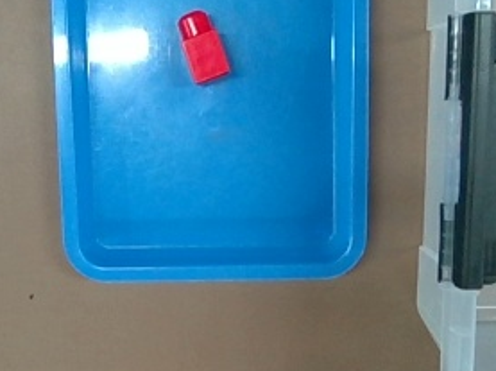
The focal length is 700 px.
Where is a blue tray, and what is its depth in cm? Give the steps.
Pixel: (83, 135)
Edges: (55, 82), (369, 78)
Span in pixels = √((369 - 55)² + (82 - 78)²) = 314 px
Actual span ≈ 26.8 cm
Distance = focal length · actual span / span in pixels = 700 · 26.8 / 314 = 59.7 cm
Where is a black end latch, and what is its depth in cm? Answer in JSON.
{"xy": [478, 153], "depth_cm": 43.8}
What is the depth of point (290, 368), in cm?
65.2
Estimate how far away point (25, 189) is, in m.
0.631
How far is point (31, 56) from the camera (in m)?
0.613
